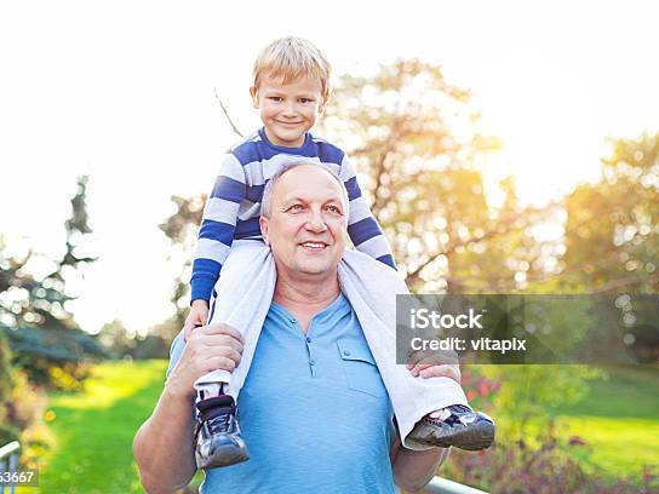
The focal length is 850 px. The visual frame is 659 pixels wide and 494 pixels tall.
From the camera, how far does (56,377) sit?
15.6m

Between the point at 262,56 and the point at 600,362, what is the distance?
19472 mm

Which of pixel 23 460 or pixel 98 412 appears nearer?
pixel 23 460

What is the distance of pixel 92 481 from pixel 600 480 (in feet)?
18.5

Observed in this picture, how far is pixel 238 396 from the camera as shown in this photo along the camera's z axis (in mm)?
1656

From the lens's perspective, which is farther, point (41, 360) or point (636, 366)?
point (636, 366)

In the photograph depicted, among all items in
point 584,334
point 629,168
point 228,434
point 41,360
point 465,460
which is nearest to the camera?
point 228,434

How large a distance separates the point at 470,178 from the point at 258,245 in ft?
27.4

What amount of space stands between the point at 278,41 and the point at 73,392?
15.0 m

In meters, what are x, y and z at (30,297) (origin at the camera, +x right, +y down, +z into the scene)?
(-5.35, 0.90, 15.26)

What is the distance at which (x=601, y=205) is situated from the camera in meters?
13.3

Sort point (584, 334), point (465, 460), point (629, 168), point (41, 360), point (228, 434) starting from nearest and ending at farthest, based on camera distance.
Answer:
point (228, 434) → point (465, 460) → point (584, 334) → point (41, 360) → point (629, 168)

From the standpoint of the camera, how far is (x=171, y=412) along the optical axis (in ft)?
5.32

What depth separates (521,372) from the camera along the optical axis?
746 centimetres

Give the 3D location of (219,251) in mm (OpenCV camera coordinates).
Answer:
(-259, 10, 2012)

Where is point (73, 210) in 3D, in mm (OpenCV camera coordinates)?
(-5356, -773, 17797)

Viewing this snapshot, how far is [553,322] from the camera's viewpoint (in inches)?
309

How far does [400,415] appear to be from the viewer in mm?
1672

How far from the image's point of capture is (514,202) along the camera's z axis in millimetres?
10109

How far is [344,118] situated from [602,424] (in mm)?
9010

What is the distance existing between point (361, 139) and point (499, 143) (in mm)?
1763

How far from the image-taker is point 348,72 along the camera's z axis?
9.10m

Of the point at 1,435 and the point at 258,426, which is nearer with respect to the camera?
the point at 258,426
